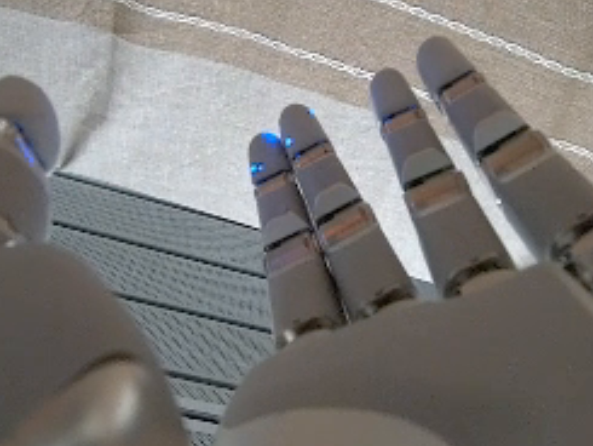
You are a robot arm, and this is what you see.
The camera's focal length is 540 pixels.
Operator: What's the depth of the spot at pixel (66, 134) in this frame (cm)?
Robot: 91.0 centimetres
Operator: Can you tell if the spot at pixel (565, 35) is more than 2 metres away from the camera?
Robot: no
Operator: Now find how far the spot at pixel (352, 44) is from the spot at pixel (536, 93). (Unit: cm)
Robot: 29.1 centimetres
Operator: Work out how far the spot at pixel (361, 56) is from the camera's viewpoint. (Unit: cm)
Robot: 78.0 centimetres
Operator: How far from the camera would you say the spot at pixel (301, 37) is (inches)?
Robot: 30.2 inches
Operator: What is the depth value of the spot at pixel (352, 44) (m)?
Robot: 0.769 metres
